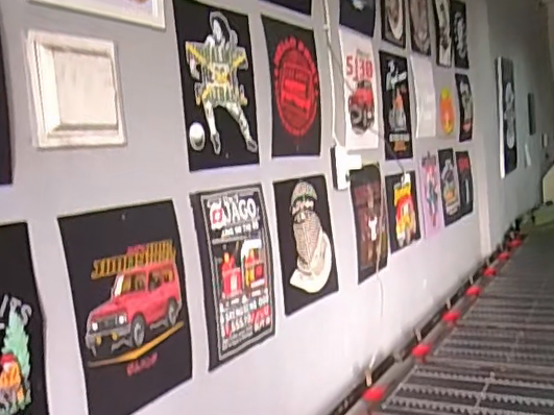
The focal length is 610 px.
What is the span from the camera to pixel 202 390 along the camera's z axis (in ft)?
4.637

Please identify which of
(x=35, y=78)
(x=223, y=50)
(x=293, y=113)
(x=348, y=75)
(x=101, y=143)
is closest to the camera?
(x=35, y=78)

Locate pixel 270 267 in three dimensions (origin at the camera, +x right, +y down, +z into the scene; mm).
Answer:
(-18, 170, 1717)

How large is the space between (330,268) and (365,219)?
392 mm

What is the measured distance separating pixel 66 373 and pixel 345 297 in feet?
4.330

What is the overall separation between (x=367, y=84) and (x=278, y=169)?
3.004 ft

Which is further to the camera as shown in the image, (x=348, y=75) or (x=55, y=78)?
(x=348, y=75)

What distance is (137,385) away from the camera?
3.978 ft

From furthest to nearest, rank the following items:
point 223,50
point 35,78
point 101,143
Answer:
point 223,50 > point 101,143 > point 35,78

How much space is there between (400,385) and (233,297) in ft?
2.888

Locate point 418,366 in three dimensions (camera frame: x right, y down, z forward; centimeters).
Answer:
(53.2, 59.7, 227.4)

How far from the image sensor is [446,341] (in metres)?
2.592

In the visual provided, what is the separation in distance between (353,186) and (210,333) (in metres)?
1.051

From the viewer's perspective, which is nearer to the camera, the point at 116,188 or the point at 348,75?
the point at 116,188

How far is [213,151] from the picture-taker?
148.3 centimetres

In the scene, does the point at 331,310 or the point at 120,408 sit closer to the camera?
the point at 120,408

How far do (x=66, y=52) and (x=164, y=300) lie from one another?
0.542 m

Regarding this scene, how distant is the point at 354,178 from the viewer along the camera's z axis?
2.281m

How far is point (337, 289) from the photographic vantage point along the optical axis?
2.167 meters

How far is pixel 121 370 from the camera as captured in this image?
1.176m

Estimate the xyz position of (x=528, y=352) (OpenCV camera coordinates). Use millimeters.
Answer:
(989, 572, 2384)

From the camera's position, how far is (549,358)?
229.7 cm

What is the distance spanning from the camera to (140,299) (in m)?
1.227
